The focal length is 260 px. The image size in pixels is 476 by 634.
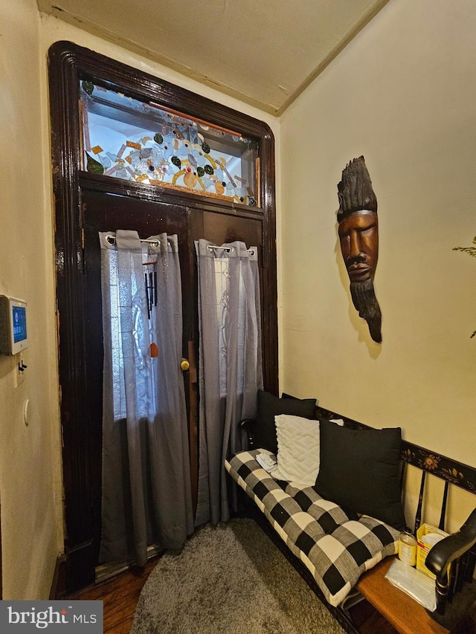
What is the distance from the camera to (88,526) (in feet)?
4.70

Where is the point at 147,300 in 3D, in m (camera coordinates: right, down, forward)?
(-0.54, -0.10, 1.54)

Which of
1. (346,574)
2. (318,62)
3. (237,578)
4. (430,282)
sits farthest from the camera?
(318,62)

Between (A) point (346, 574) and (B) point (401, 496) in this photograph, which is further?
(B) point (401, 496)

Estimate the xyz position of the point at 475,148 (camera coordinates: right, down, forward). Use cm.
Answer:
(96, -68, 105)

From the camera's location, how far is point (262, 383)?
1969mm

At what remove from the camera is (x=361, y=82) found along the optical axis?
4.81ft

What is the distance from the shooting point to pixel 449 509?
113cm

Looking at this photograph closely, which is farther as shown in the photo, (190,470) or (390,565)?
(190,470)

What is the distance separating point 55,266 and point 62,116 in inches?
32.0

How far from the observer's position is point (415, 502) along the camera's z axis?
4.11 ft

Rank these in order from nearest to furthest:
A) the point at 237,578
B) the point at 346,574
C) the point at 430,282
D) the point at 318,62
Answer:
1. the point at 346,574
2. the point at 430,282
3. the point at 237,578
4. the point at 318,62

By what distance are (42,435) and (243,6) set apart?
7.74 feet

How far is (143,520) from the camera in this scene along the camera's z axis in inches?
57.7

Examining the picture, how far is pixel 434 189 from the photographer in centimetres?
117

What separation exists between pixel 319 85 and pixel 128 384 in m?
2.26

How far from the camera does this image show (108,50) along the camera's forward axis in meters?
1.53

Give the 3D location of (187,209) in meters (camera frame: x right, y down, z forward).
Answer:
(-0.33, -0.71, 1.71)

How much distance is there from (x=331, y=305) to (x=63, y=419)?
170cm

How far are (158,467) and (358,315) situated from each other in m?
1.49

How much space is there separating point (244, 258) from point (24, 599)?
1838mm

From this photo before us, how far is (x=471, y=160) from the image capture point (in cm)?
106
